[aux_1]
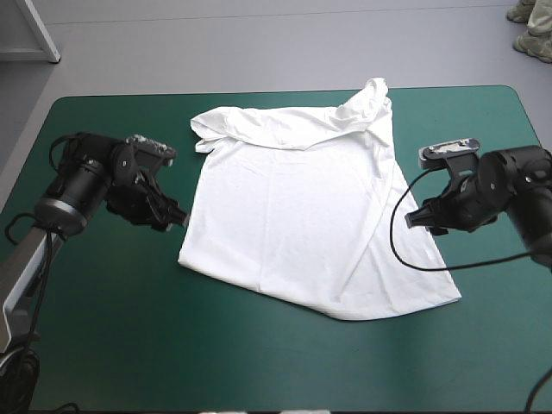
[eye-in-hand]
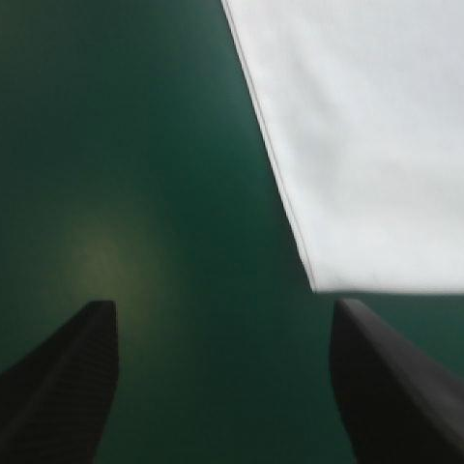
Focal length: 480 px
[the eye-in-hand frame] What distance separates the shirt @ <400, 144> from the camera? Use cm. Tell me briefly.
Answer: From the lens, the shirt @ <400, 144> is about 23.1 centimetres away.
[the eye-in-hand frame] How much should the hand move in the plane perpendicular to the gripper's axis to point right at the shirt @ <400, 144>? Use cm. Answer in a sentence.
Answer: You point straight at the shirt @ <400, 144> after moving 8.5 centimetres to the right and 1.9 centimetres up.
